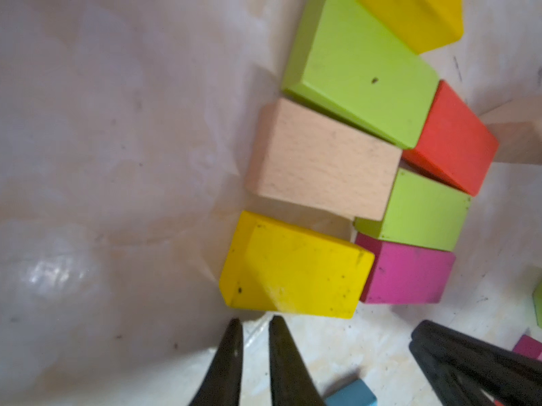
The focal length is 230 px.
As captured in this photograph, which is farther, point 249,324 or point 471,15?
point 471,15

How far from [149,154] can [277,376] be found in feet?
0.244

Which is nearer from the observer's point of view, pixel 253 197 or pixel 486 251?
pixel 253 197

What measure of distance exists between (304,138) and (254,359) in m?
0.094

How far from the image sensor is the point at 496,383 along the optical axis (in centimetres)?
10.4

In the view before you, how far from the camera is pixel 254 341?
0.339 ft

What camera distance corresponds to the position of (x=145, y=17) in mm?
62

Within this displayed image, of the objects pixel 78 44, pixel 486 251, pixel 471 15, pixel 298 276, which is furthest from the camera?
pixel 486 251

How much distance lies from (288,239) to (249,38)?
0.066 meters

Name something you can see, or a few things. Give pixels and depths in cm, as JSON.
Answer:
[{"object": "yellow block", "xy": [292, 271], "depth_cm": 8.6}]

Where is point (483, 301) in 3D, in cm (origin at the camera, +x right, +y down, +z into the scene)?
(16.6, 7.3, 19.4)

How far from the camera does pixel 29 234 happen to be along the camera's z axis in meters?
0.060

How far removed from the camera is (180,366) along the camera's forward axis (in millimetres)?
89

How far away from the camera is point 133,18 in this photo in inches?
2.39

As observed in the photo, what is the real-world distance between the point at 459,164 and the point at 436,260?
47 millimetres

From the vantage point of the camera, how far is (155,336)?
0.270 ft

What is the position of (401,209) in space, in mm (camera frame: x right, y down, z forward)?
(58, 3, 107)

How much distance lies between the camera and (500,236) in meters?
0.183
